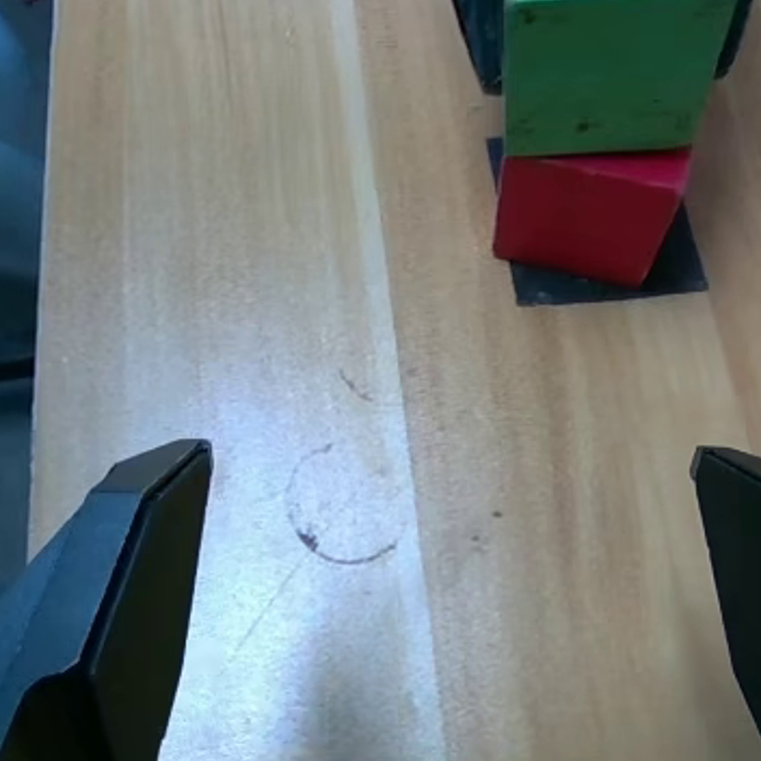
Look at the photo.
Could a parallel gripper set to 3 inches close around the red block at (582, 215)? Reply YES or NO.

YES

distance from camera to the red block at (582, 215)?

Its depth is about 20.4 centimetres.

